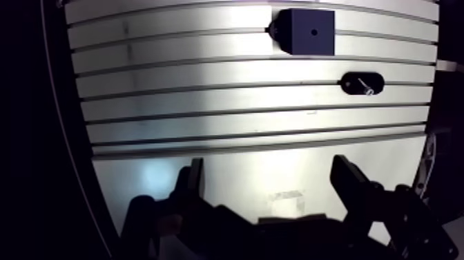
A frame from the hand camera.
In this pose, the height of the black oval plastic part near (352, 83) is five centimetres.
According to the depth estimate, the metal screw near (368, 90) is forty-four centimetres from the camera.
